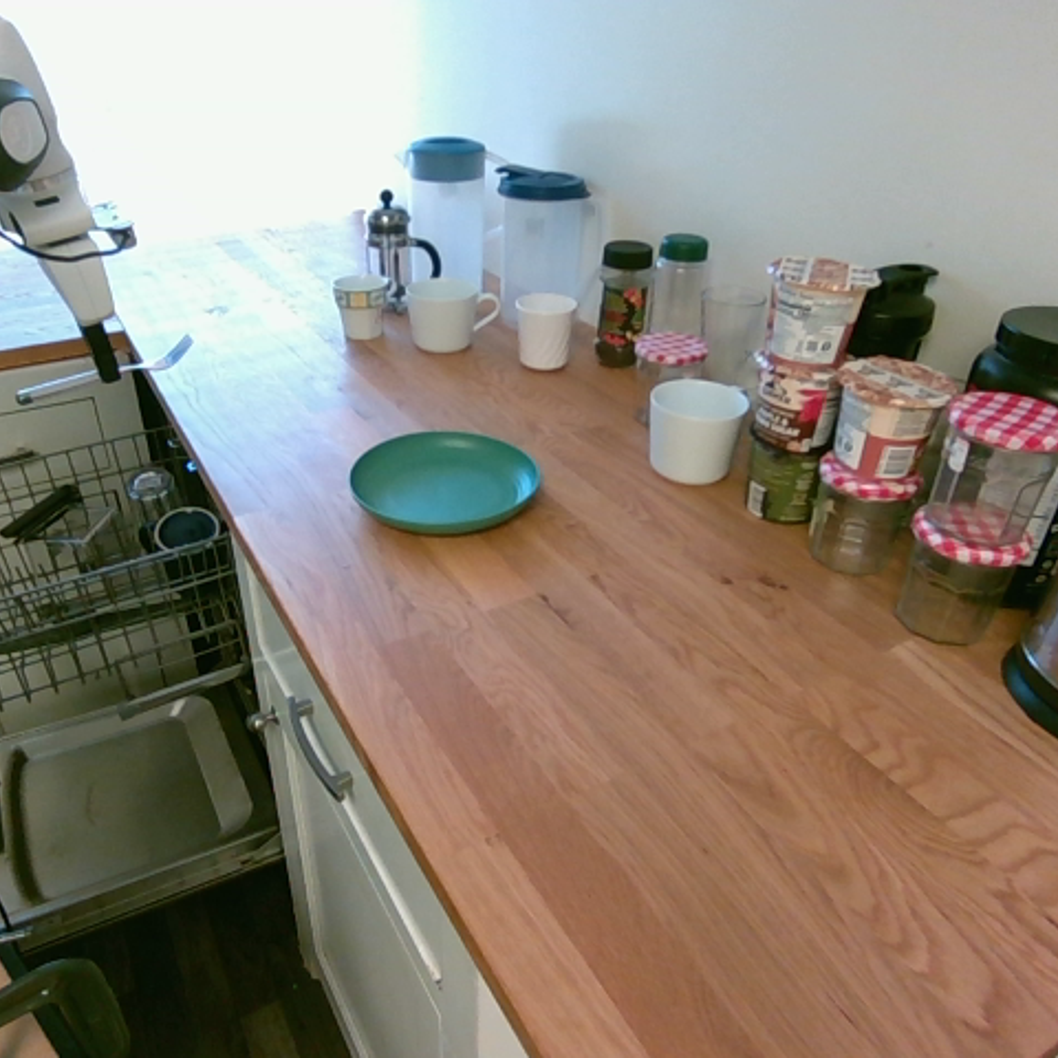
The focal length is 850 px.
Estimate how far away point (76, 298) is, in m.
0.802
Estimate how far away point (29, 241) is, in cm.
77.1
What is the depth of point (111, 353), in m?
0.929
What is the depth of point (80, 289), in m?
0.800
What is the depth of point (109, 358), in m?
0.931
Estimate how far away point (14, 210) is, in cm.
78.3
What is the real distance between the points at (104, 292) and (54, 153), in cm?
13.1
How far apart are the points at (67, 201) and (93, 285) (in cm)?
7.8
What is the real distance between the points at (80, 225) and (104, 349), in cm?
16.5
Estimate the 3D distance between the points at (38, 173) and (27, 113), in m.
0.068
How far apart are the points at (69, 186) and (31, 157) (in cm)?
7.7
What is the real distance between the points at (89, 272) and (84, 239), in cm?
3.0
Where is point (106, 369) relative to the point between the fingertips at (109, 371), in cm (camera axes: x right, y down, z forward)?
0.3, 0.0, -1.3
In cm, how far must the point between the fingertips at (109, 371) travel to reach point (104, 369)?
1.4
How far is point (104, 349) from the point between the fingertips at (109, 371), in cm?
3.5
